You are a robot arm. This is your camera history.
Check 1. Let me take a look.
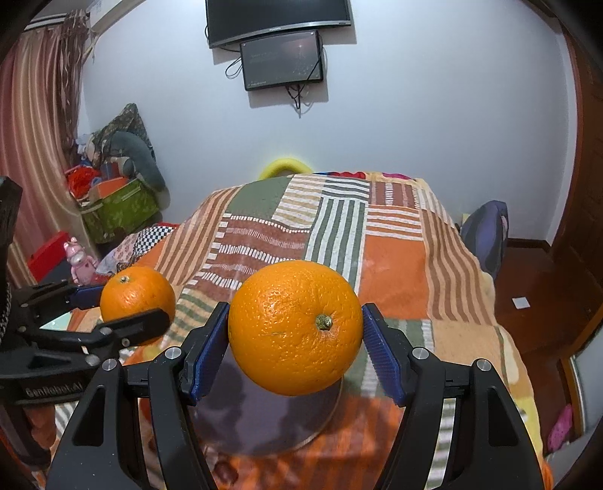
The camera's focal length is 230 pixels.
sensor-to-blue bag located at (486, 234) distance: 932 mm
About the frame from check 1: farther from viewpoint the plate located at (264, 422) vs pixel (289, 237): pixel (289, 237)
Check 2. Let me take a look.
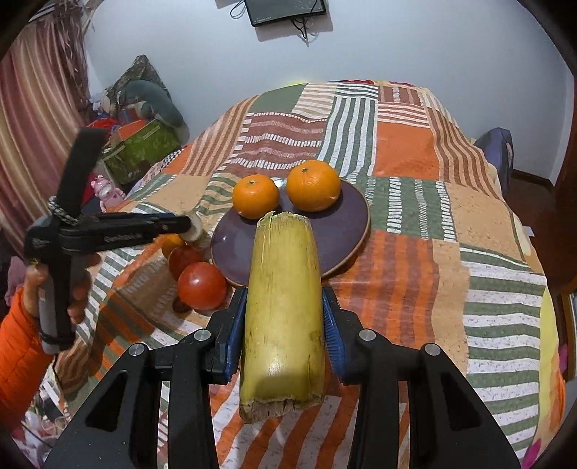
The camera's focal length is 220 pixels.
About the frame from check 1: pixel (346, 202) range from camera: 499 mm
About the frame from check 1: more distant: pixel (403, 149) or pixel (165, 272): pixel (403, 149)
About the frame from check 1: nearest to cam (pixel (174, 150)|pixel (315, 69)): pixel (315, 69)
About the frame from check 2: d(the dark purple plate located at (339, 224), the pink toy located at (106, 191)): 977 mm
